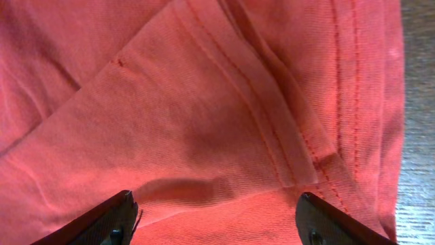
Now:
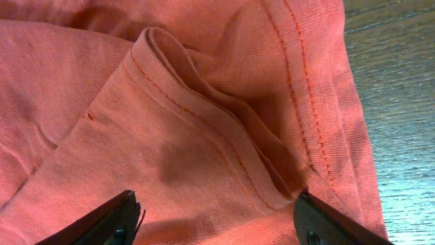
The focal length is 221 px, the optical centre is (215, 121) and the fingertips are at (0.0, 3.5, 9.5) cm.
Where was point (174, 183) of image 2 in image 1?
[198, 143]
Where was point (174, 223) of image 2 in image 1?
[190, 182]
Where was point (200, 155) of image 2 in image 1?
[231, 118]
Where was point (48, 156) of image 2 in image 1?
[68, 98]
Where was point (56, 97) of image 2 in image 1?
[83, 33]
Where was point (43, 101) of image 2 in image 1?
[65, 37]
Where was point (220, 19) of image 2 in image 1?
out of view
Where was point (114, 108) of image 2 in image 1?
[149, 57]
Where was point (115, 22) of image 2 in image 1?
out of view
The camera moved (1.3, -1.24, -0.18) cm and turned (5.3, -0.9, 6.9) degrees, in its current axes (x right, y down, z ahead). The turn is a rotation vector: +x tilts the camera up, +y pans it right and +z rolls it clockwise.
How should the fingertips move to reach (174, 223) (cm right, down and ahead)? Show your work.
Same point in image 1: (190, 182)
Lens distortion: small
Corrected for the turn = (190, 182) rotated by (-5.3, 0.9, -6.9) degrees = (202, 207)
Shift in x = 202 - 174 = 28 px
Pixels from centre = 202 - 215 = -13 px
Depth = (focal length × move right - pixels from centre × move ahead) / shift = (221 × 1.3 - (-13) × (-0.18)) / 28 = (287.3 - 2.34) / 28 = 284.96 / 28 = 10.2 cm
Right of the camera = (x - centre x) × depth / focal length = (174 - 215) × 10.2 / 221 = -1.9 cm
Down from the camera = (y - centre y) × depth / focal length = (223 - 121) × 10.2 / 221 = 4.7 cm
From the fingertips = (right, down, depth) - fingertips = (-1.9, 4.7, 10.2) - (0.0, 3.5, 9.5) = (-1.9, 1.2, 0.7) cm
Is that point where the fingertips would close? maybe
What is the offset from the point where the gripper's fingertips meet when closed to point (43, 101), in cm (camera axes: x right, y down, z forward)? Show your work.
Same point in image 1: (65, 37)
Lens distortion: small
Corrected for the turn = (65, 37) rotated by (-5.3, 0.9, -6.9) degrees = (66, 78)
Shift in x = 66 - 43 = 23 px
Pixels from centre = 66 - 215 = -149 px
Depth = (focal length × move right - pixels from centre × move ahead) / shift = (221 × 1.3 - (-149) × (-0.18)) / 23 = (287.3 - 26.82) / 23 = 260.48 / 23 = 11.3 cm
Right of the camera = (x - centre x) × depth / focal length = (43 - 215) × 11.3 / 221 = -8.8 cm
Down from the camera = (y - centre y) × depth / focal length = (101 - 121) × 11.3 / 221 = -1.0 cm
From the fingertips = (right, down, depth) - fingertips = (-8.8, -1.0, 11.3) - (0.0, 3.5, 9.5) = (-8.8, -4.5, 1.8) cm
Is that point where the fingertips would close? no
